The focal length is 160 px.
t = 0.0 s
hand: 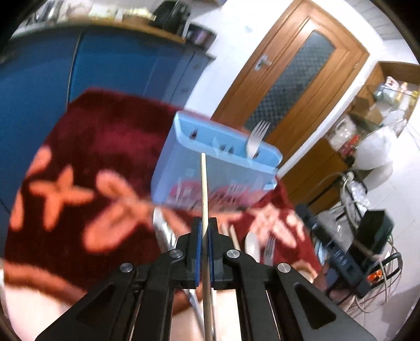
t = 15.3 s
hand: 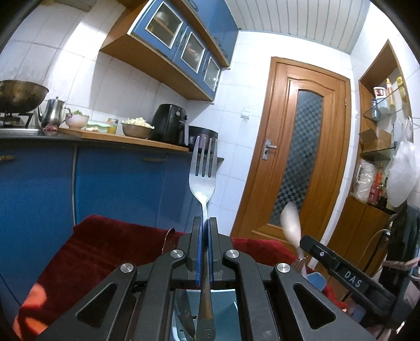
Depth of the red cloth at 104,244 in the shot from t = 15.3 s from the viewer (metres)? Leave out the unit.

0.26

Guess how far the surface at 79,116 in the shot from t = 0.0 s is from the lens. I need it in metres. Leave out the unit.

0.24

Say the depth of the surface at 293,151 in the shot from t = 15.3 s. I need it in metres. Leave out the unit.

1.23

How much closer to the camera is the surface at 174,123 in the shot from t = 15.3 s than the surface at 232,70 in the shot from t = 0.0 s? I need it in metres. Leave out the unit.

0.17

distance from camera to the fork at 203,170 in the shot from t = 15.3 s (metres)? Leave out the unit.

0.16

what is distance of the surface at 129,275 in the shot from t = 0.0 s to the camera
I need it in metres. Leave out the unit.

0.06

